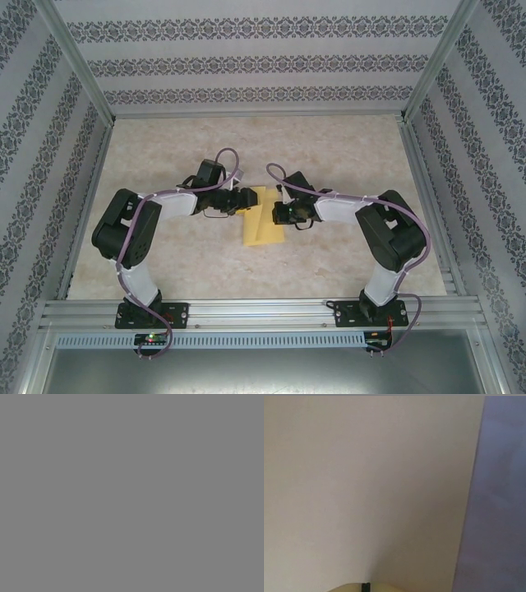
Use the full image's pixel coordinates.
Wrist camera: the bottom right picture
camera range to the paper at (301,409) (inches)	4
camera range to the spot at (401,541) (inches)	4
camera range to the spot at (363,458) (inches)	4
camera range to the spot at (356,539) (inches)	4
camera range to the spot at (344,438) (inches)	4
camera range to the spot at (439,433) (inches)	3
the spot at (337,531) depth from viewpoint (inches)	4
